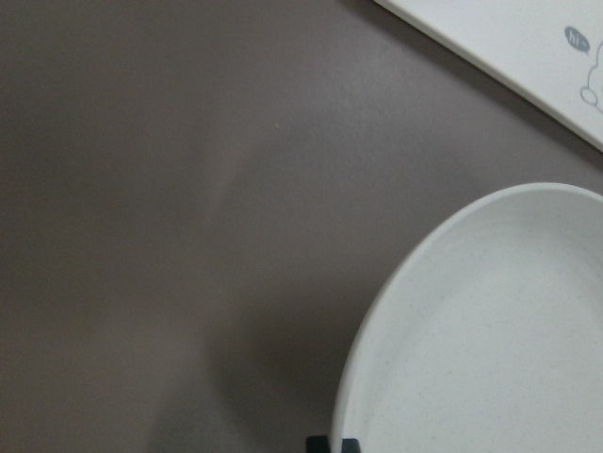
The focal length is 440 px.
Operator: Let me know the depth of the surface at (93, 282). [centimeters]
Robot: About 19.5 centimeters
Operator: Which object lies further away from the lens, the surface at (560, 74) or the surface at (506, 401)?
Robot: The surface at (560, 74)
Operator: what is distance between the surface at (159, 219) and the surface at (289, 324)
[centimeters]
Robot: About 8.4 centimeters
